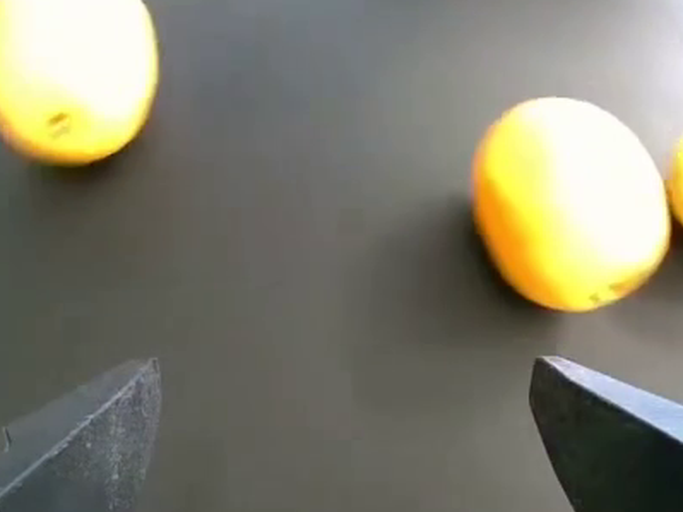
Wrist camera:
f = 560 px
Q1. For the round yellow fruit at (570, 202), is its width over 2.5 centimeters? Answer yes or no.
A1. yes

Q2. At what distance from the camera does the round yellow fruit at (570, 202) appear?
A2. 17.9 centimeters or so.

